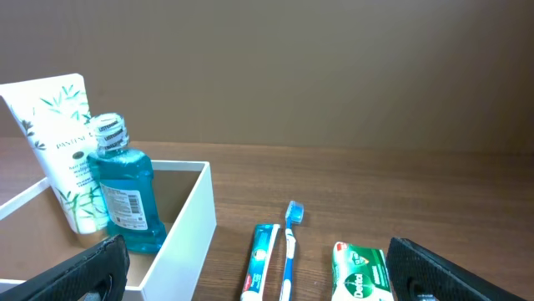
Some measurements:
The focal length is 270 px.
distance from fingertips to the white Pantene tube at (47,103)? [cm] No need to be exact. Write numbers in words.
Thirty centimetres
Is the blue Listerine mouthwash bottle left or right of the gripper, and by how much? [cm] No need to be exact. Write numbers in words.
Left fifteen centimetres
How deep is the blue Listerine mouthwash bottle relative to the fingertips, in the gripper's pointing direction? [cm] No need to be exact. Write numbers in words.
Eighteen centimetres
